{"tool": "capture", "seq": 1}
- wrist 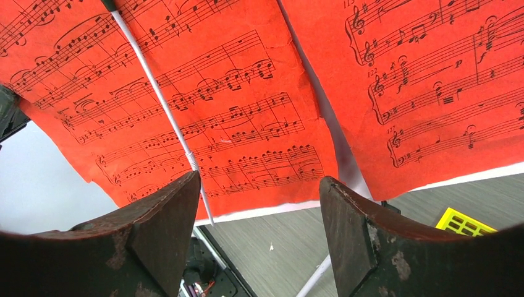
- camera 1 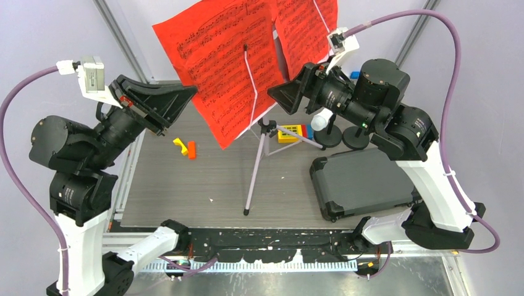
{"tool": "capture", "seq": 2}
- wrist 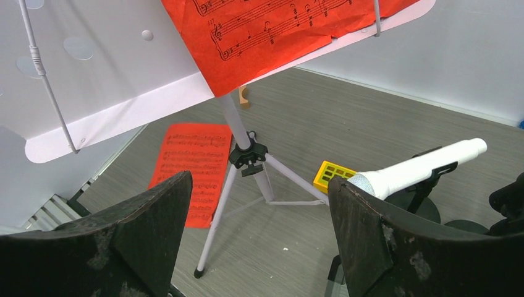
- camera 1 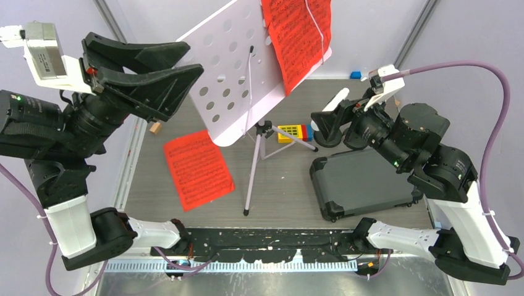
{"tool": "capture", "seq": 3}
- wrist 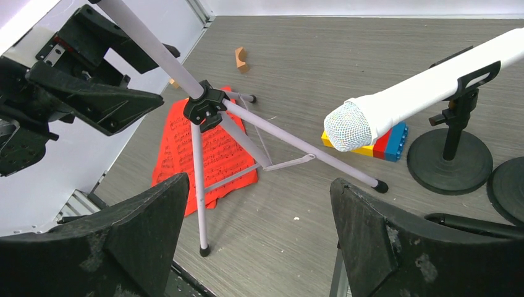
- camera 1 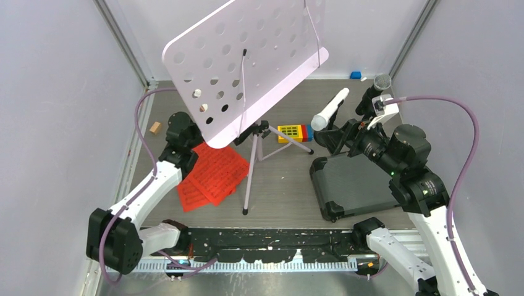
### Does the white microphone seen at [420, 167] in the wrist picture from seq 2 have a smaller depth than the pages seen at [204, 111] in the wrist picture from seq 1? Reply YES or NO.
NO

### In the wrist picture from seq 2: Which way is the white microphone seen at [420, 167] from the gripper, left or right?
Right

